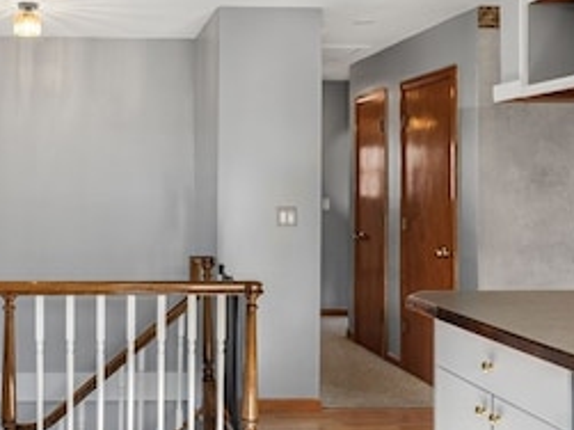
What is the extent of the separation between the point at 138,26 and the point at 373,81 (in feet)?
7.92

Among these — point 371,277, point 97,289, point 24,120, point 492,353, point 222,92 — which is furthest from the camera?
point 371,277

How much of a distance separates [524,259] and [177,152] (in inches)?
99.5

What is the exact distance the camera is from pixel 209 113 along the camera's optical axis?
4778mm

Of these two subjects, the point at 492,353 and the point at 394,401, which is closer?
the point at 492,353

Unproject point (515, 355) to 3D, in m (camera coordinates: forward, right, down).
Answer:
(2.56, 0.69, 0.43)

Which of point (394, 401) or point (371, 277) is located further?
point (371, 277)

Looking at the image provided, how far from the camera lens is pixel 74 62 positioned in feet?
17.5

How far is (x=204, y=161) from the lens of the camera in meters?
4.99

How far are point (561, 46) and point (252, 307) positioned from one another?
1684mm

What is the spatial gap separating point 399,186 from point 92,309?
2659 mm

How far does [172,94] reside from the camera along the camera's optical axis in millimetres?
5565

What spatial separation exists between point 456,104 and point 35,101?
3081 millimetres

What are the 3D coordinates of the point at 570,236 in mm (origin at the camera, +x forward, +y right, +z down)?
(4328, 1454, 91)

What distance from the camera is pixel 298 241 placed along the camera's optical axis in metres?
4.65

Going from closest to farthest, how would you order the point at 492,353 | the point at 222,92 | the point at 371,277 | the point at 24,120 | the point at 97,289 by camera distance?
the point at 492,353
the point at 97,289
the point at 222,92
the point at 24,120
the point at 371,277

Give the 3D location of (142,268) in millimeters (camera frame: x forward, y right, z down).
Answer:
(5597, -1154, 430)

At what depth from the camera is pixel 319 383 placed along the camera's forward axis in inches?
193

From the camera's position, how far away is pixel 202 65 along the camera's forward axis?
514cm

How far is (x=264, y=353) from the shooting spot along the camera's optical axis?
15.1 ft

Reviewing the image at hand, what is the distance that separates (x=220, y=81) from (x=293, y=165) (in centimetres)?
72

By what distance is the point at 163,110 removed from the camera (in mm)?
5559
